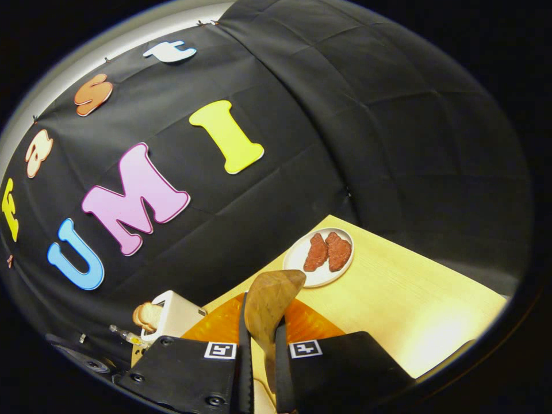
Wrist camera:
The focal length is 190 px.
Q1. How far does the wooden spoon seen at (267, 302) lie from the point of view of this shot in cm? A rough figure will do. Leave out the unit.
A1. 9

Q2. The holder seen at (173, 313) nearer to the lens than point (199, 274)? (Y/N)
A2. Y

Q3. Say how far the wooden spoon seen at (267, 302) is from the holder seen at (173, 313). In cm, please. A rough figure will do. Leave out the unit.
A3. 48

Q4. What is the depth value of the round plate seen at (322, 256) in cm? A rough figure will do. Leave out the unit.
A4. 46

